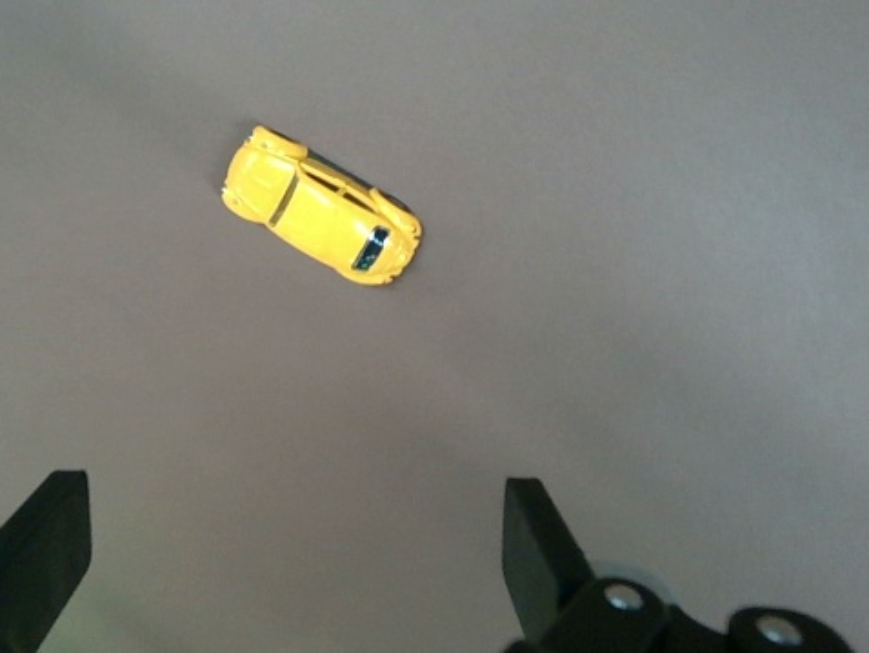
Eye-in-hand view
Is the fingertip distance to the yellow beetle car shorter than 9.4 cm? No
